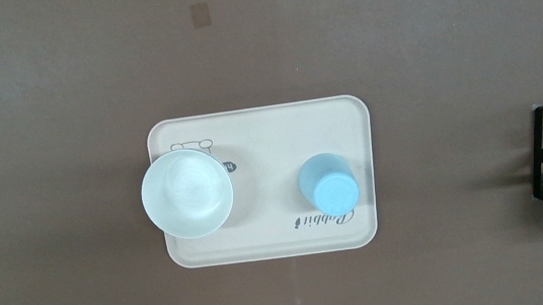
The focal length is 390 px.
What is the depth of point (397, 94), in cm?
53.0
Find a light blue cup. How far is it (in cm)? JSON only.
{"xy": [327, 180], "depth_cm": 46.4}
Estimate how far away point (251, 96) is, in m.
0.54
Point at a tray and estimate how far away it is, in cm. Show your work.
Location: (261, 145)
Edges: (255, 107), (276, 258)
Size in pixels = √((276 − 255)² + (258 − 107)²) = 152 px
Actual size ≈ 22.3 cm
Depth = focal length × actual size ÷ size in pixels = 390 × 22.3 ÷ 152 = 57.2 cm
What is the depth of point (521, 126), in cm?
53.4
